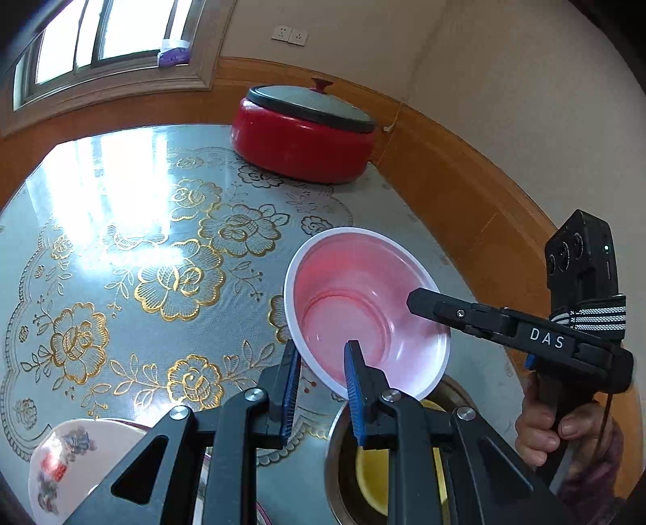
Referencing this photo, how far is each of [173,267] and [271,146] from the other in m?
0.290

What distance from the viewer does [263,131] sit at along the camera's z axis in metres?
0.390

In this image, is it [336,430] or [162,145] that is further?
[162,145]

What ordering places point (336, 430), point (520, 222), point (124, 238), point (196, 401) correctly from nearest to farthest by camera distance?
1. point (336, 430)
2. point (196, 401)
3. point (124, 238)
4. point (520, 222)

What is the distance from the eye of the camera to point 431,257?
0.450 meters

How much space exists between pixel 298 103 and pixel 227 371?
43.5cm

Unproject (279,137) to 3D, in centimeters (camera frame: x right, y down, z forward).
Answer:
(-7.6, -26.3, 39.3)

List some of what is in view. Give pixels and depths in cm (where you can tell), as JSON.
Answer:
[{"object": "yellow bowl", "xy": [372, 473], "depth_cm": 14.5}, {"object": "table", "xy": [120, 226], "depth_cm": 26.1}, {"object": "flowered plate", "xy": [60, 456]}, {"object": "metal bowl", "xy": [343, 452], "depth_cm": 15.2}]

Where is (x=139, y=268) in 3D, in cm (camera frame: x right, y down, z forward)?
(-21.8, -1.5, 23.9)

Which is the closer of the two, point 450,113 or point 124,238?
point 124,238

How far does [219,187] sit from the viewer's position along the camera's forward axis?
0.377m

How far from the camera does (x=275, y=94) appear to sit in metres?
0.370

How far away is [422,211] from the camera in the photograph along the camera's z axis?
1.291 metres

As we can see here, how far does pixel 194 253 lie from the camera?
0.281 metres

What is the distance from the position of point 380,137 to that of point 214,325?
1.598 metres

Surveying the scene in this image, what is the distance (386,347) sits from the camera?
0.184 meters

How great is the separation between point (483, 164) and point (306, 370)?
1210 mm

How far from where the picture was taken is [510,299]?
34.39 inches
